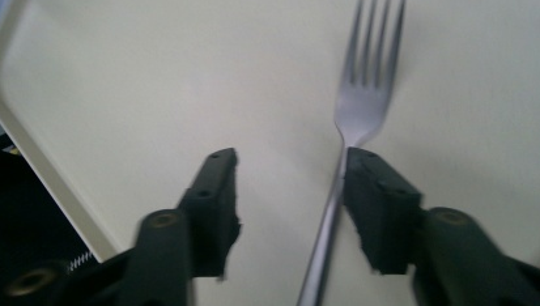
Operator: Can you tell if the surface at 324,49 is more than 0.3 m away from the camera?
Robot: no
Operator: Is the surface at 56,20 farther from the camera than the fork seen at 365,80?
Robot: yes
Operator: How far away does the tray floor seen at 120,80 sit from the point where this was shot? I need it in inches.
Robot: about 8.1 in
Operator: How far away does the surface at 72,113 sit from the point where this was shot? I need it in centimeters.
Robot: about 22.5 cm
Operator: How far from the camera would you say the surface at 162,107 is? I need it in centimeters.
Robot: about 19.2 cm
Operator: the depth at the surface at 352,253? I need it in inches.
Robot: about 5.6 in
